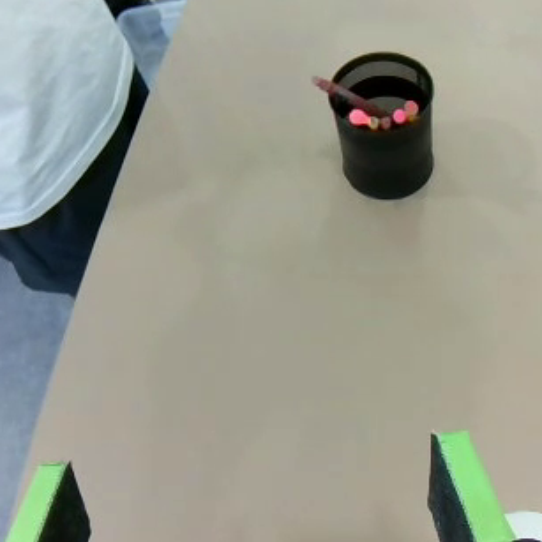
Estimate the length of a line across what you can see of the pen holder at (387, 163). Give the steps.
True size ≈ 12.4 cm
Edge pixels: (382, 53), (382, 198)
Apparent size = 198 - 53 = 145 px
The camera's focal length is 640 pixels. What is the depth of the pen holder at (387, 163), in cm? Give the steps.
Depth = focal length · true size / apparent size = 640 · 12.4 / 145 = 54.7 cm
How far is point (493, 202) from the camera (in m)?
0.525
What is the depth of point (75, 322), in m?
0.574
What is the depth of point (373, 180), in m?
0.529
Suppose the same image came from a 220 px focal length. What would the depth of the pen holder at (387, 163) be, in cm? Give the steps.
Depth = focal length · true size / apparent size = 220 · 12.4 / 145 = 18.8 cm
